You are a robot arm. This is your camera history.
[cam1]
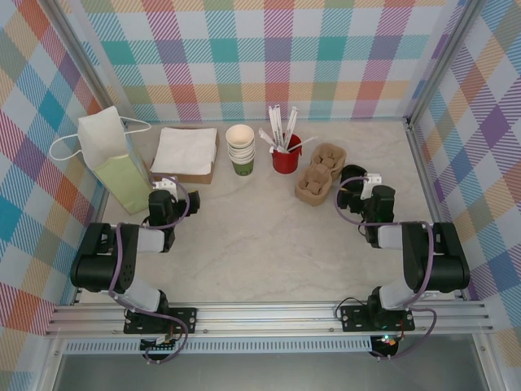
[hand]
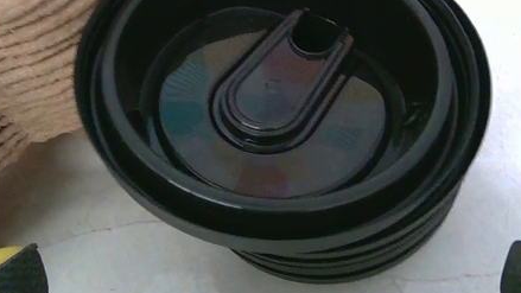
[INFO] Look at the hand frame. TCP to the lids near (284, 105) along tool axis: 3.6 centimeters
